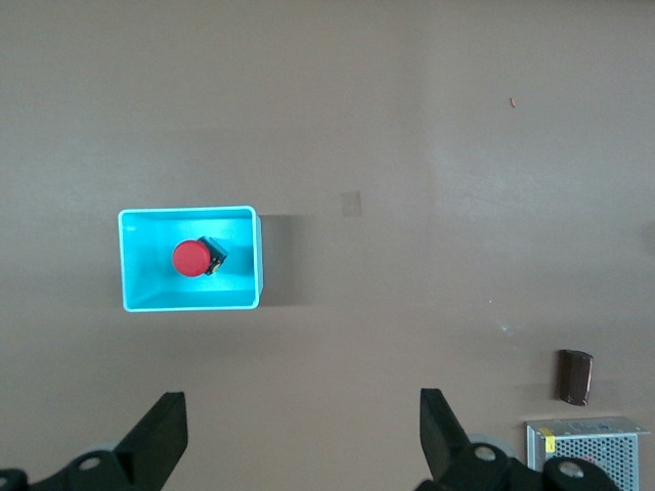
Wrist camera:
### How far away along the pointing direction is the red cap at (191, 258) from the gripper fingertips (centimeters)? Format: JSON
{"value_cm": 24.3}

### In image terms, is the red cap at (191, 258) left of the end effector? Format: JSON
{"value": true}

